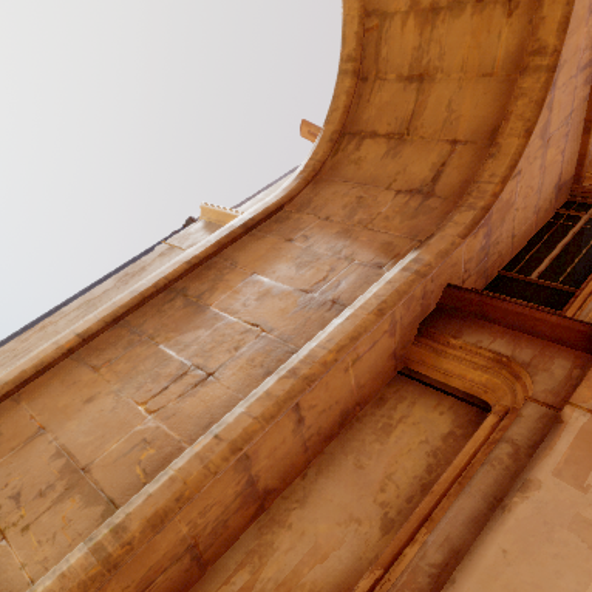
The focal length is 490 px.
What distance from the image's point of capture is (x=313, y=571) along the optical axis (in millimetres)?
3554

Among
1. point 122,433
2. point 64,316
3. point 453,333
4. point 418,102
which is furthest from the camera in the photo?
point 418,102

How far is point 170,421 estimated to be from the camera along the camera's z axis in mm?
3953

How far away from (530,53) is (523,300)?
2554 millimetres

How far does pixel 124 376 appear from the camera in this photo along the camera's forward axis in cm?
453

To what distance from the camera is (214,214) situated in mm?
7386

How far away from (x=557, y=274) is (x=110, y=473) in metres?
5.31

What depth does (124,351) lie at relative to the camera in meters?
4.84

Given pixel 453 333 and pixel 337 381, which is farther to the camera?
pixel 453 333

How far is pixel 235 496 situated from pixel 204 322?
1.91 m

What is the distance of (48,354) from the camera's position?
482cm

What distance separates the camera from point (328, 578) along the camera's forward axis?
3491 mm

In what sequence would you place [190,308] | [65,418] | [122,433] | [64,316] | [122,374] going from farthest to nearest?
[64,316] → [190,308] → [122,374] → [65,418] → [122,433]

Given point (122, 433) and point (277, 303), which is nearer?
point (122, 433)

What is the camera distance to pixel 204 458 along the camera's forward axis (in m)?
3.42

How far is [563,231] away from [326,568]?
5298 mm

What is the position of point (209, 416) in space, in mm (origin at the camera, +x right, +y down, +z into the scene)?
(-721, 999, 3924)

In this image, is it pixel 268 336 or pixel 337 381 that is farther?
pixel 268 336

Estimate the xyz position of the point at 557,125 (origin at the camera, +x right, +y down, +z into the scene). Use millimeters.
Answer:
(2935, -1887, 6170)

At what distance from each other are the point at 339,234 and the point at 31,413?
12.5 ft

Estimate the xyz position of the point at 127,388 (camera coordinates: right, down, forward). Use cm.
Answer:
(-156, 86, 437)

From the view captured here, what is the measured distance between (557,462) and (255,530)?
90.8 inches

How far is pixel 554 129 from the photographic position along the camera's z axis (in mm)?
6129
